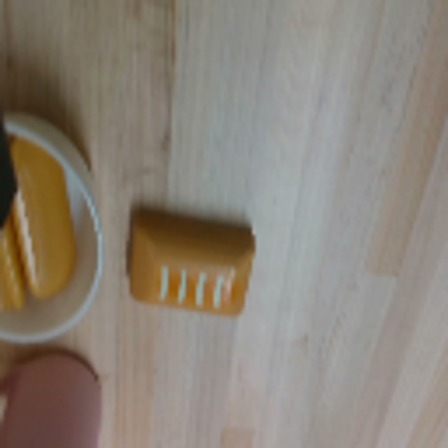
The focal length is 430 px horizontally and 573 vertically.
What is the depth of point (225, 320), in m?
0.37
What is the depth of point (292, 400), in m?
0.42
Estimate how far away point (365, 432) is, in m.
0.44
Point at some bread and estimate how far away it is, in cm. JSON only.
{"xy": [194, 264], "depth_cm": 32.4}
